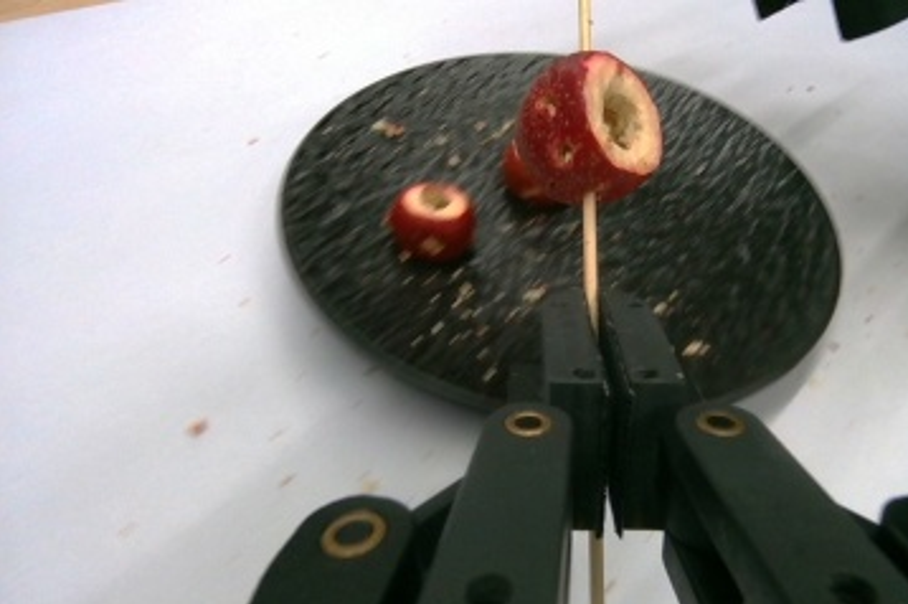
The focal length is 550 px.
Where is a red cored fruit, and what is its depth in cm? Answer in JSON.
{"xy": [589, 125], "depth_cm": 8.6}
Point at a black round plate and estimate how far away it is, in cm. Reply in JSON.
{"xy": [716, 239], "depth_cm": 21.6}
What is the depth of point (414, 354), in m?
0.156
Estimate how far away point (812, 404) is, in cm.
18.4
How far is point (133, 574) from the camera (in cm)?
13.2
